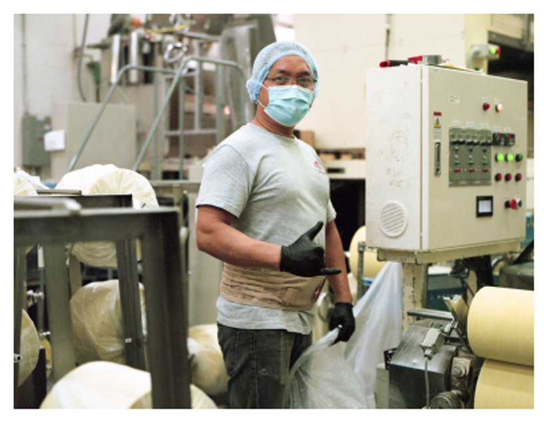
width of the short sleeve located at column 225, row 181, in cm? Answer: 22.4 centimeters
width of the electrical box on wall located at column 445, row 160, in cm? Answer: 70.3 centimeters
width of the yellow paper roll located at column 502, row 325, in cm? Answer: 27.4 centimeters
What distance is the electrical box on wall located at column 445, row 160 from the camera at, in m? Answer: 3.635 meters
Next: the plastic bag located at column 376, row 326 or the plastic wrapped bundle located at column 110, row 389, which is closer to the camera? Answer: the plastic wrapped bundle
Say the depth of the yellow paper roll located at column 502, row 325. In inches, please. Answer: 113.7 inches
